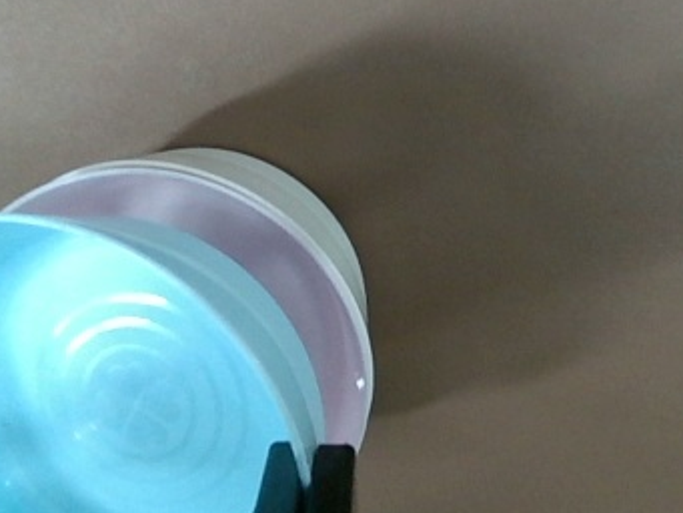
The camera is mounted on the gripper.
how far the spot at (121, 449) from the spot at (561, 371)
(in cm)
13.9 centimetres
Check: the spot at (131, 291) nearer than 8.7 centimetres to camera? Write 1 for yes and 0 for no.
0
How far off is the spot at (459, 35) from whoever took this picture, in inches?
8.5 inches
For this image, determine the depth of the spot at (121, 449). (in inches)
7.9 inches
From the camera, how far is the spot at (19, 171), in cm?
26.6 centimetres
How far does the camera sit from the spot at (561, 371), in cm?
25.5 centimetres
